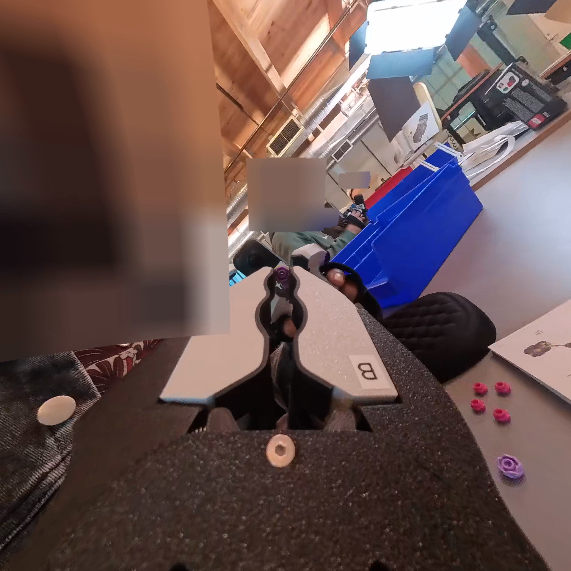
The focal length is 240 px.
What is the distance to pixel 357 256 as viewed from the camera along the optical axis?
551mm

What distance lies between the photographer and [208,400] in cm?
6.3

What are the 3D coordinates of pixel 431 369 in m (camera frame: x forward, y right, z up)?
(0.189, 0.115, -0.066)

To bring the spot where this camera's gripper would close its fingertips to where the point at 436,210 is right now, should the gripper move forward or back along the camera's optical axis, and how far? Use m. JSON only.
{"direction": "forward", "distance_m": 0.228}

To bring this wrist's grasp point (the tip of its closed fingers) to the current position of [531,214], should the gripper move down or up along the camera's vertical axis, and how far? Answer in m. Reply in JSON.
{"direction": "up", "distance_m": 0.079}

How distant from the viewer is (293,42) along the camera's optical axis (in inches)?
143.60

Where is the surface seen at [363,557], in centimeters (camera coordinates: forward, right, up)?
(3.8, 1.2, -4.3)

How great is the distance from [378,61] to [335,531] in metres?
1.289

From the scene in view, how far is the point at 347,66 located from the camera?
3.949 meters

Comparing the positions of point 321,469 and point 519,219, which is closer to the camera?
point 321,469

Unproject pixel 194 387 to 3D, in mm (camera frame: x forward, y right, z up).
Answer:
(66, -25, -28)

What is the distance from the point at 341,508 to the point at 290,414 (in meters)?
0.232

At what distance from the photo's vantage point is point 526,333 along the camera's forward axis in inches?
6.49

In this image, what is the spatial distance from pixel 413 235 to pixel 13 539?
42.9 cm

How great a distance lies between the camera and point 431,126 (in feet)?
3.088

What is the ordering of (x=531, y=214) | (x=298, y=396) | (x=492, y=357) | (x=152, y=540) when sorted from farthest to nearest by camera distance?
(x=531, y=214) > (x=492, y=357) > (x=298, y=396) > (x=152, y=540)

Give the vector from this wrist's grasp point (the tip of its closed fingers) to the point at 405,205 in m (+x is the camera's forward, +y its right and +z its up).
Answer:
(0.389, 0.269, 0.169)

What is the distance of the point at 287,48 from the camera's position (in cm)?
365.5

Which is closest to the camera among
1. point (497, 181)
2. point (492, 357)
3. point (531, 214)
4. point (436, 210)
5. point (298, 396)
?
point (298, 396)

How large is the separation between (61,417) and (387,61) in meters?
1.300

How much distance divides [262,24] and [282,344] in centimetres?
441.9

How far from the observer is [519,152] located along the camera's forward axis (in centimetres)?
51.4

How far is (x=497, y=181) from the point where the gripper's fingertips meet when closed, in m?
0.602

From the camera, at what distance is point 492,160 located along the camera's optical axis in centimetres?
61.5

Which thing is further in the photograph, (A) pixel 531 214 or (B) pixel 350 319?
(A) pixel 531 214

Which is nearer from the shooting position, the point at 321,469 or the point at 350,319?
the point at 321,469

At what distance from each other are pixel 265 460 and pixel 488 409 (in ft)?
0.548
